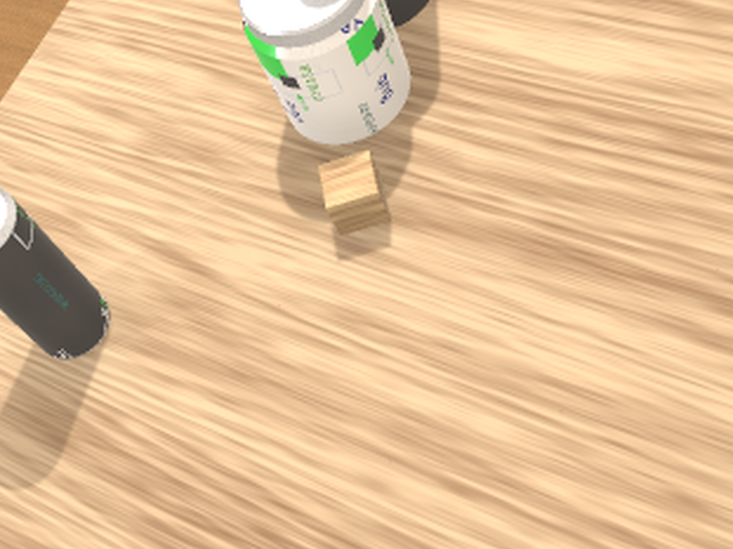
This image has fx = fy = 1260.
[request] Say which is nearer to the lens: the jar near 324,36 or the surface at 210,22. Tell me briefly.
[reply] Going with the jar near 324,36.
[request] Compute the depth of the can near 22,272 in camera coordinates. Tell me briefly.
[reply] It's 73.3 centimeters away.
[request] Find the depth of the block near 354,192. Tell me briefly.
[reply] Maybe 78.3 centimeters.
